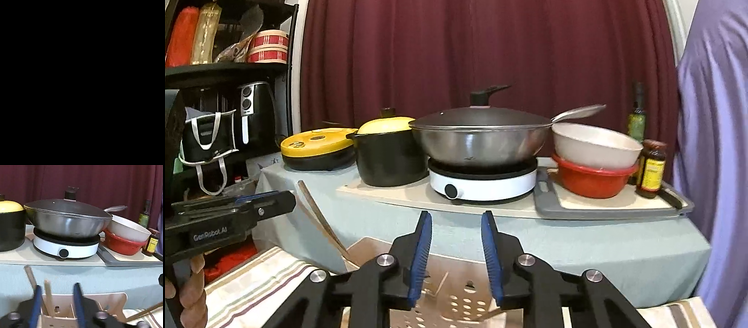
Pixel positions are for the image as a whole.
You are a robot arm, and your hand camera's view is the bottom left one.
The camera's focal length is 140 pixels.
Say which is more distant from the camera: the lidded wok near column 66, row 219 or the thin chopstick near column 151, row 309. The lidded wok
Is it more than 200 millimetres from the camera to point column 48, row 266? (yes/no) Yes
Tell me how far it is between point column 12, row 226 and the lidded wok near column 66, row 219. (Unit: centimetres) 20.1 centimetres
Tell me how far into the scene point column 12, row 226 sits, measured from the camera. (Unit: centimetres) 43.7 centimetres
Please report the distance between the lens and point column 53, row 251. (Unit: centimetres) 43.0 centimetres
